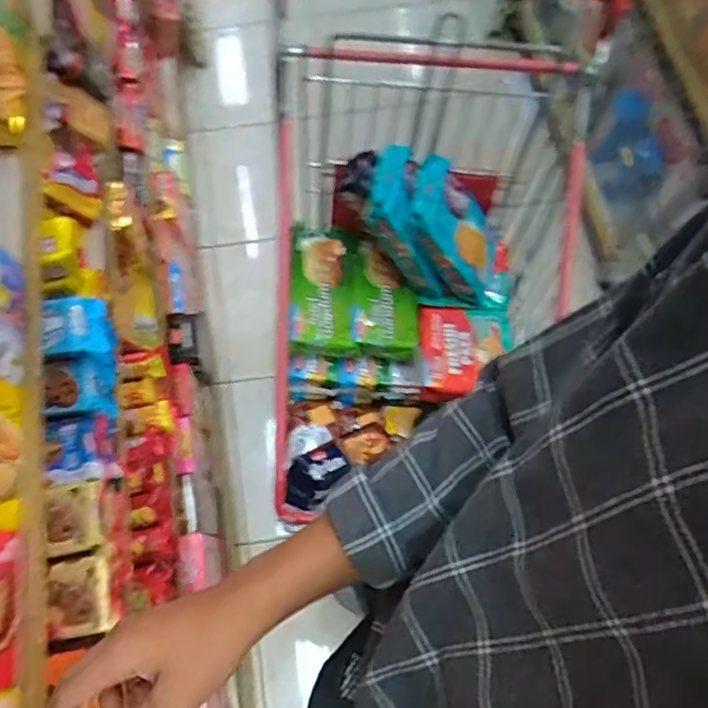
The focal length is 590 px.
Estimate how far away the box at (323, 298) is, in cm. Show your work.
Opposite edges: (322, 230), (321, 354)
True span ~ 19.3 cm
Span in pixels = sqrt((322 - 321)**2 + (354 - 230)**2) = 124 px
Depth = focal length * true span / span in pixels = 590 * 19.3 / 124 = 91.8 cm
